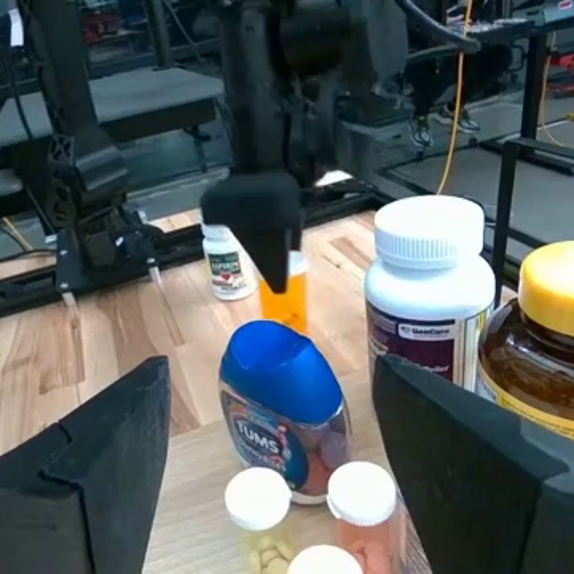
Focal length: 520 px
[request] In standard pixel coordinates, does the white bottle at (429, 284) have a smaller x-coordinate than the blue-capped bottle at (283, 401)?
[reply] No.
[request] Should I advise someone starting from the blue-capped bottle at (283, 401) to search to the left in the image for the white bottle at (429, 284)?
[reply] No.
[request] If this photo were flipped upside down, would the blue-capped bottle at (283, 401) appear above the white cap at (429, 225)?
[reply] Yes.
